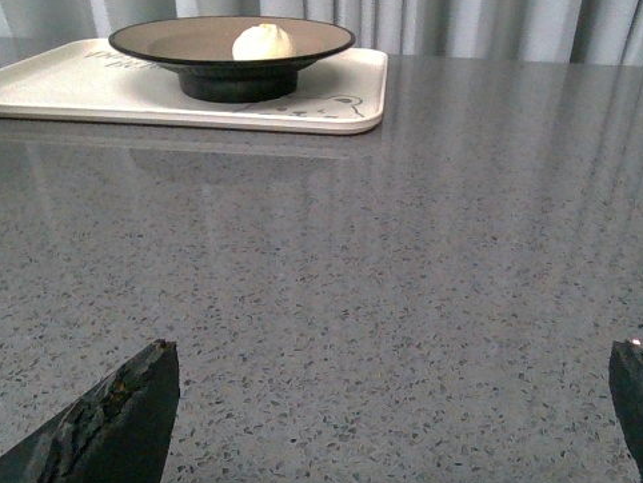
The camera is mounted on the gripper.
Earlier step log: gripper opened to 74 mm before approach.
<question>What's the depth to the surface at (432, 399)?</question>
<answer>About 18.9 cm.</answer>
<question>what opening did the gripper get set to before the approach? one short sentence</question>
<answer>The gripper was opened to 74 mm before the approach.</answer>
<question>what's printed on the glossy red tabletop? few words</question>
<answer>The tabletop is speckled grey, not red.</answer>
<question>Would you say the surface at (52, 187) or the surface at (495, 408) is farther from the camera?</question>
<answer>The surface at (52, 187).</answer>
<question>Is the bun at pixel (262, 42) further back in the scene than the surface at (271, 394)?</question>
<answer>Yep.</answer>
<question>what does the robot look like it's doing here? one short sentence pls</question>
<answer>It's probably going to pick up or move things at the far side of the table, though the gripper isn't holding anything yet.</answer>
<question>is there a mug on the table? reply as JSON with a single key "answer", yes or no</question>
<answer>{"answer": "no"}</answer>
